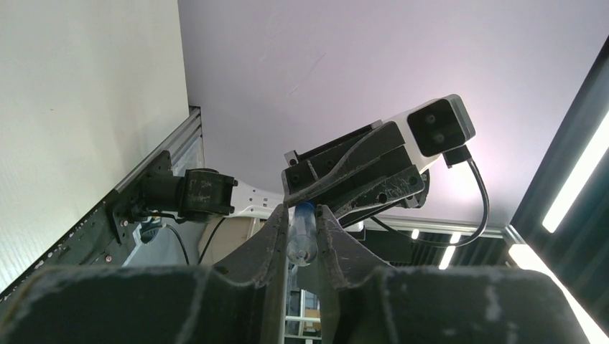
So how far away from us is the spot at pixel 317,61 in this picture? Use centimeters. 71.3
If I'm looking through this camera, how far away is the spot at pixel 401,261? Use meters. 1.053
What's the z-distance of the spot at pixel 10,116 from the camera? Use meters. 0.281
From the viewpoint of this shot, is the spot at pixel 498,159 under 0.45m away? No.
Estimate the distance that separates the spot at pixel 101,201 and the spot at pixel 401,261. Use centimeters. 91.7
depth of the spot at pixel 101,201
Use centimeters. 42.4
